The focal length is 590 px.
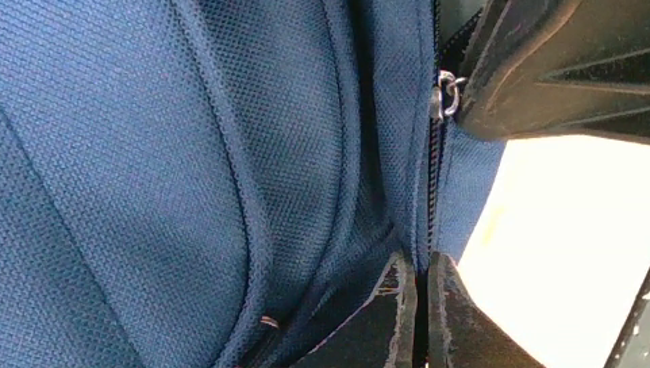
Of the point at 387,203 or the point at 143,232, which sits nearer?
the point at 143,232

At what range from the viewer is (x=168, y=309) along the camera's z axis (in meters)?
0.107

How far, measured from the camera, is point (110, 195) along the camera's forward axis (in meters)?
0.104

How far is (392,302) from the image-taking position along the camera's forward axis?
0.350 ft

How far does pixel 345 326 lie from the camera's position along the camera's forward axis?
0.096 m

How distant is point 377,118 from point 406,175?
0.59 inches

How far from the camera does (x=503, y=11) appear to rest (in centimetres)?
11.4

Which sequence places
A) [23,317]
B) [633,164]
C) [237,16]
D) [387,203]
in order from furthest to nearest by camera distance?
1. [633,164]
2. [387,203]
3. [237,16]
4. [23,317]

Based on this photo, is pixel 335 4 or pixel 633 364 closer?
pixel 335 4

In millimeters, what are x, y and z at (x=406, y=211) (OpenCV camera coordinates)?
(19, 7, 137)

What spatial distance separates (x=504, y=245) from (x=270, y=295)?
0.089 m

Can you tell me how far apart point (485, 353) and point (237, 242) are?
0.164ft

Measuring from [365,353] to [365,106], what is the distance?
0.233ft

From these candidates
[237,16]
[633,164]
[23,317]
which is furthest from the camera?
[633,164]

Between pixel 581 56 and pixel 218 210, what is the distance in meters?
0.070

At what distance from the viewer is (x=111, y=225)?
0.104 metres

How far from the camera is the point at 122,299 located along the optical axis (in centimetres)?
10.4

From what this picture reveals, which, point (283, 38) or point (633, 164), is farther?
point (633, 164)

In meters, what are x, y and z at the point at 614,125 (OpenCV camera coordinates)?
(0.061, -0.013, 0.116)

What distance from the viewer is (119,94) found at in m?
0.103

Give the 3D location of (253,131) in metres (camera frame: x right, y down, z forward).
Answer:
(-0.014, -0.010, 0.123)

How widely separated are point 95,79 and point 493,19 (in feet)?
0.248

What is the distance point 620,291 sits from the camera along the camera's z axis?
0.185 metres
